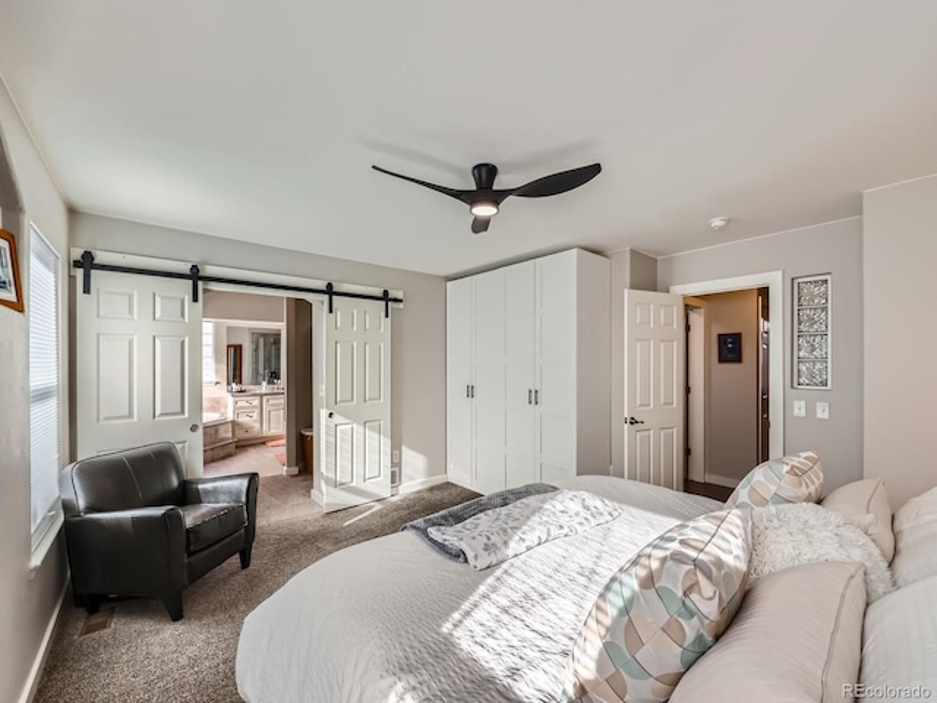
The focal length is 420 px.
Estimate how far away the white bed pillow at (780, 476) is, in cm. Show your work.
Edge pixels: (730, 495), (822, 487)
Physical span ≈ 38.2 cm
Span in pixels = √((822 − 730)² + (495 − 487)²) = 92 px
Distance from the camera = focal length × physical span / span in pixels = 420 × 38.2 / 92 = 174.4 cm
